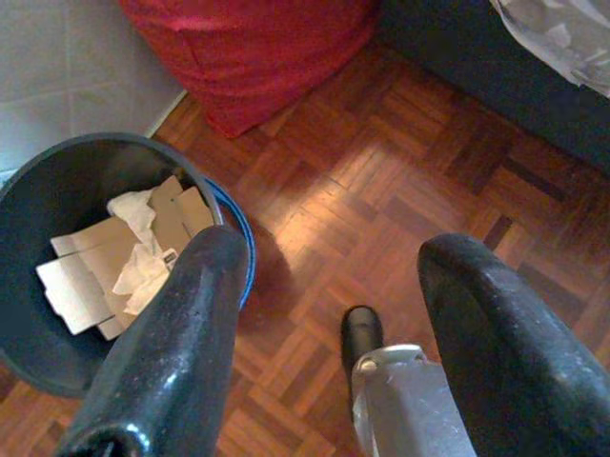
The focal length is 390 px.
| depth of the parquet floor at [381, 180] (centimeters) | 69 |
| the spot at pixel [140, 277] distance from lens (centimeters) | 52 |
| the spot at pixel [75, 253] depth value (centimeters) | 52 |
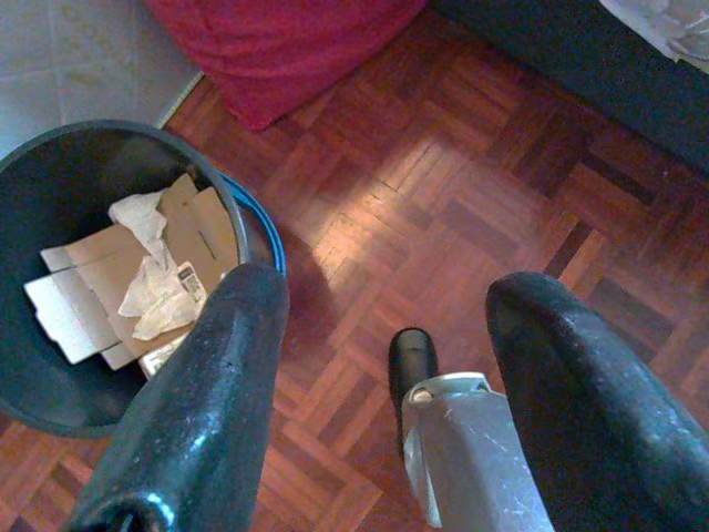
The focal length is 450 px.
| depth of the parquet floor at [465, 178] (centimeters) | 67 |
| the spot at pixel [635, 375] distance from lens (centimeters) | 6 |
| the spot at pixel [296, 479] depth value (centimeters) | 64 |
